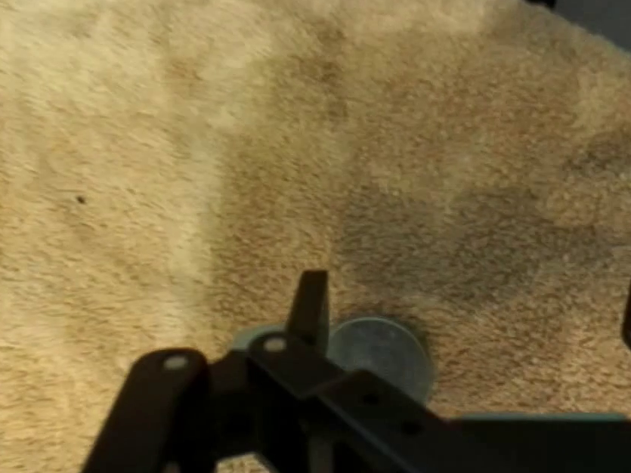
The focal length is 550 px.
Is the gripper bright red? No, it's black.
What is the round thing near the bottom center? It is a dark grey disc with a thin pale greenish rim, partly hidden by the gripper.
Quick one: depth of the point @ (391,358) (cm)? Number only. 18.6
The point @ (391,358) is how far from the surface at (398,314) (cm)? Number only. 1.8
What's the length of the vector from the surface at (101,112) to the surface at (11,329) (cm)? Number only. 8.7
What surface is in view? It is a tan, fuzzy fabric that looks like a towel or carpet.
Which of the surface at (307,398) and the surface at (398,314) is at the greater distance from the camera? surface at (398,314)
